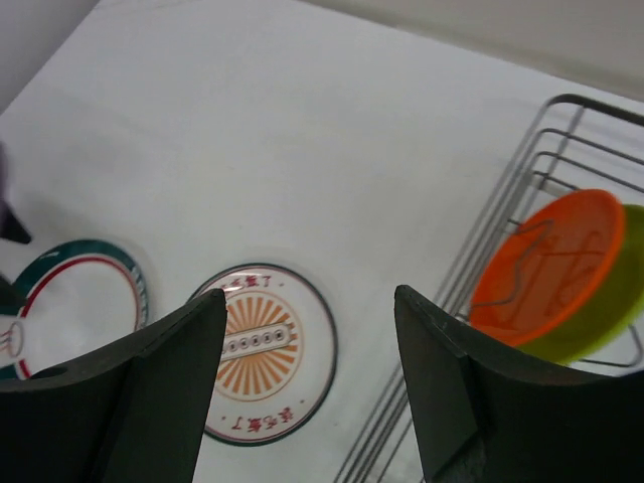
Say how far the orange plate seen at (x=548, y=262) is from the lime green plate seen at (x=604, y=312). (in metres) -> Just about 0.07 meters.
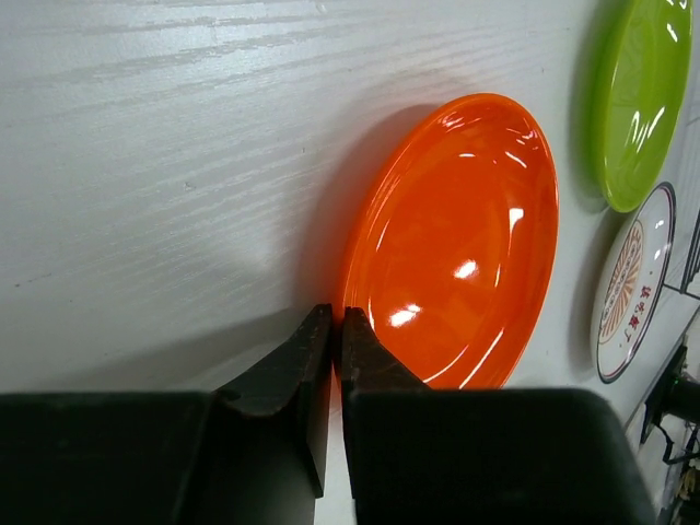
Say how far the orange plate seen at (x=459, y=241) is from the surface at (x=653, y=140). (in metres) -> Just about 0.25 meters.
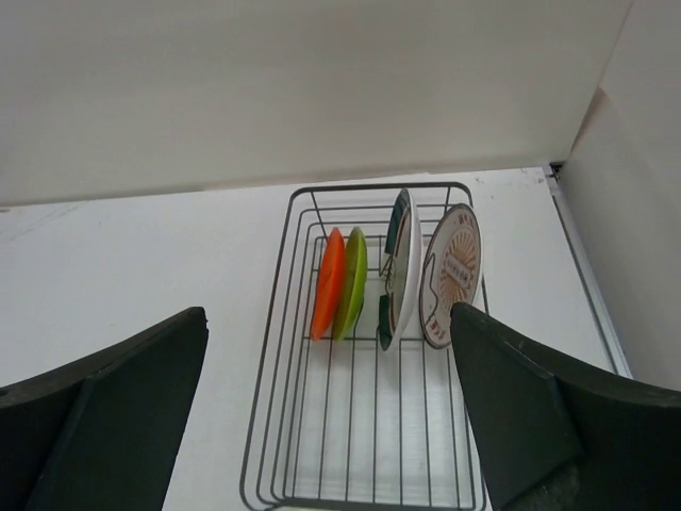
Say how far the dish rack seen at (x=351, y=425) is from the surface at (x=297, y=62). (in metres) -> Just about 0.49 meters.
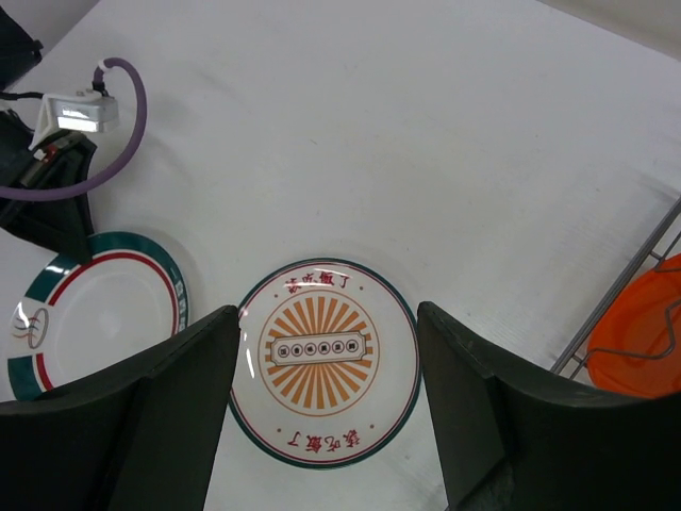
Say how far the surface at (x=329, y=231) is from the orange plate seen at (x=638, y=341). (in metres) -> Just about 0.27 meters.
